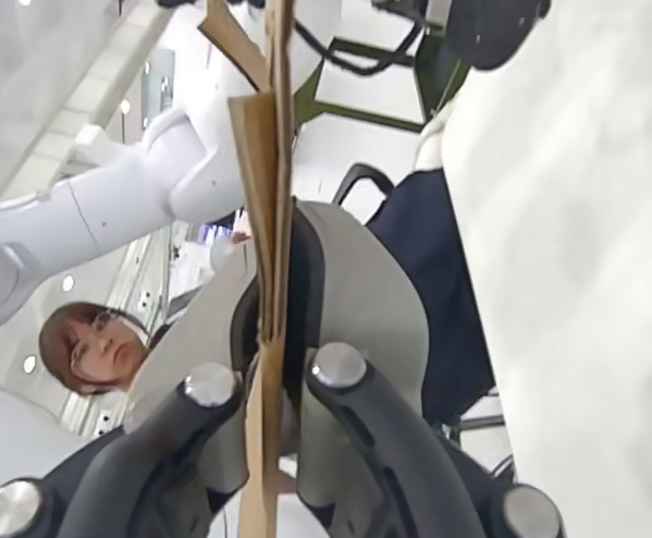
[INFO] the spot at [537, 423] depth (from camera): 0.39 m
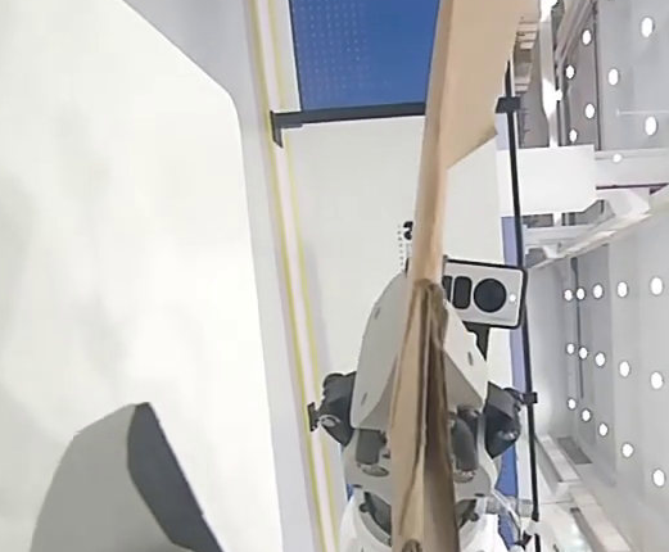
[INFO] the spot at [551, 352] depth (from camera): 7.20 m
